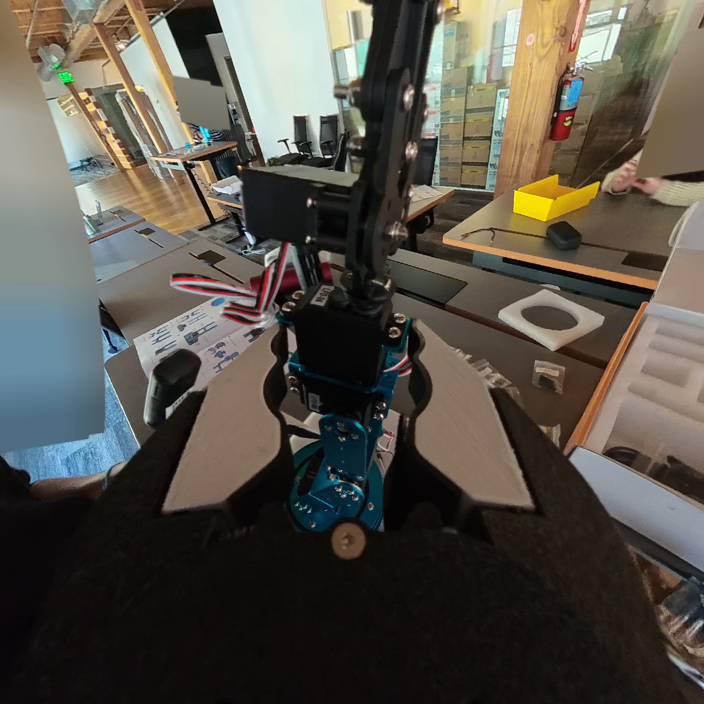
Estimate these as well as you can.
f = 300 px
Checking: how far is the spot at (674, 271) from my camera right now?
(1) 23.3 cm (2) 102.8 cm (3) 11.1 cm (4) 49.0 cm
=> (4) 49.0 cm
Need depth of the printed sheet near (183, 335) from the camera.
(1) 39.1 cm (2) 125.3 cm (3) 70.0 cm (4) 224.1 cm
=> (3) 70.0 cm
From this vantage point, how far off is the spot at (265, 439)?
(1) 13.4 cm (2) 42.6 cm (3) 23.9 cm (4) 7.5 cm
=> (4) 7.5 cm
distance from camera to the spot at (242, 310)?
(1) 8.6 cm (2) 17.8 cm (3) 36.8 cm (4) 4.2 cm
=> (2) 17.8 cm
